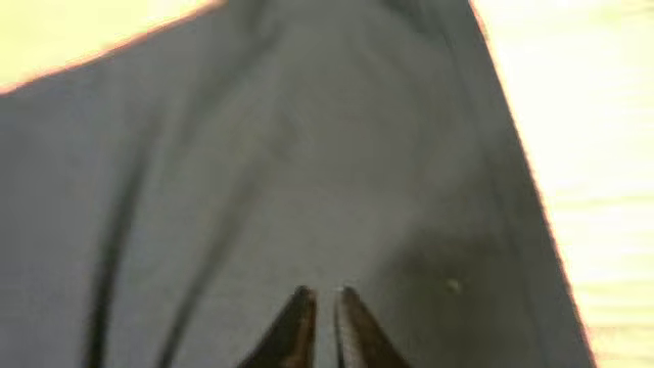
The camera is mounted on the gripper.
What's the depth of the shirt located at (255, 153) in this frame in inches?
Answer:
8.8 inches
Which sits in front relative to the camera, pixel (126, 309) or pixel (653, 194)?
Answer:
Pixel (653, 194)
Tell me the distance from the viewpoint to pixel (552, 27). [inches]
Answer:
6.7 inches
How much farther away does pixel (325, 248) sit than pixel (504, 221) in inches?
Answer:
1.2 inches
